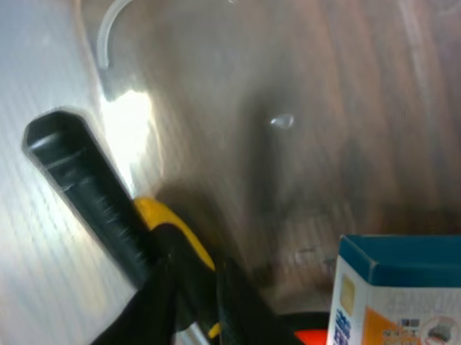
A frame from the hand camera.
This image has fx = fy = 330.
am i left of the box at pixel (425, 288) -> Yes
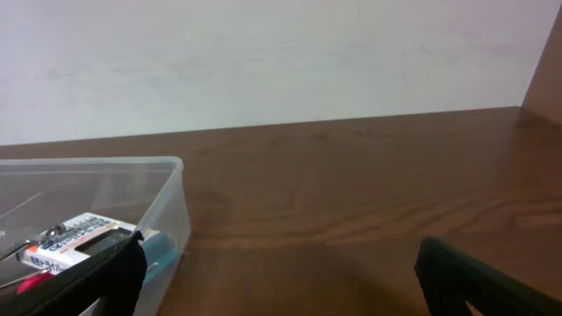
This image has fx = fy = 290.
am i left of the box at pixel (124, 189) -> No
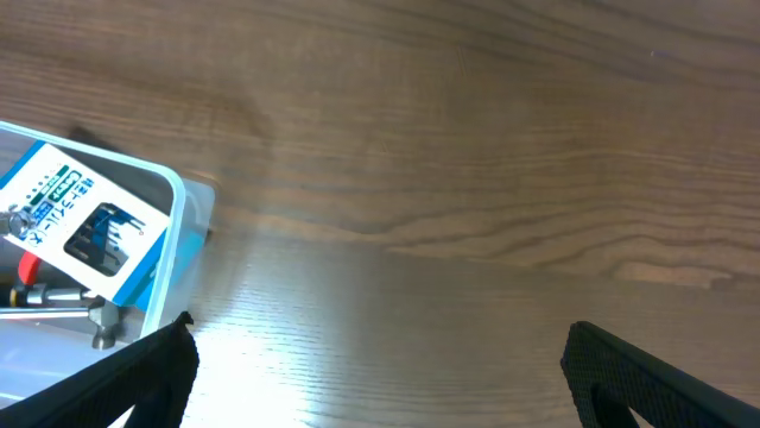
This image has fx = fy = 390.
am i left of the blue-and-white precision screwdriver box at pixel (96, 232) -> No
